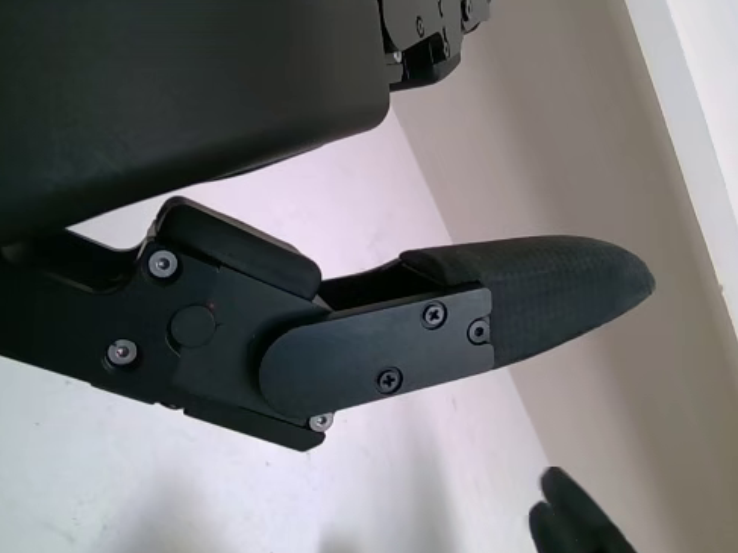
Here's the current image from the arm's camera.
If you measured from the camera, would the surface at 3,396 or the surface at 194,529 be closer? the surface at 3,396
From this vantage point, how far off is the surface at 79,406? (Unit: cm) about 17.5 cm
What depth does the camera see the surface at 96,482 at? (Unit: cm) about 17.3 cm
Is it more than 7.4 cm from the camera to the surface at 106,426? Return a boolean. true
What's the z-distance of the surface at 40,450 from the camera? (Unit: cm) about 16.1 cm
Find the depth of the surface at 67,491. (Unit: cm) about 16.4 cm
